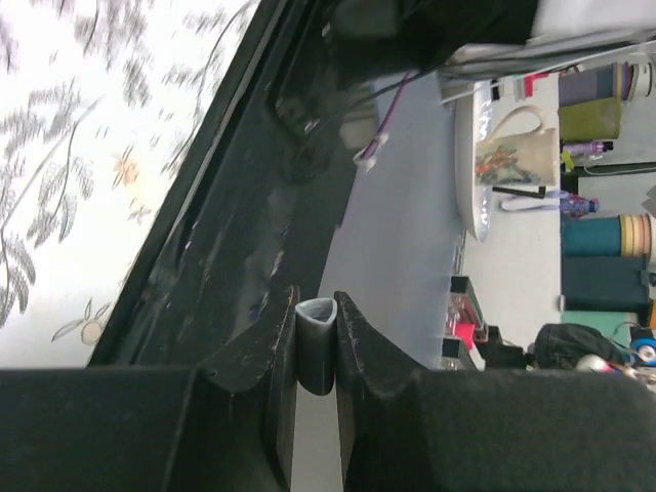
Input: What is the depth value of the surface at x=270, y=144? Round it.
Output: 24 centimetres
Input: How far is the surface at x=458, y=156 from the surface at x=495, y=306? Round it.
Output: 161 centimetres
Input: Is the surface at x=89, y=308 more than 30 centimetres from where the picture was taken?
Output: no
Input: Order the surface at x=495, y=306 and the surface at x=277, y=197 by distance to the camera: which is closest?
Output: the surface at x=277, y=197
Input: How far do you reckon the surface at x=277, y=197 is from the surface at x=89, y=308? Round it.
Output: 13 centimetres
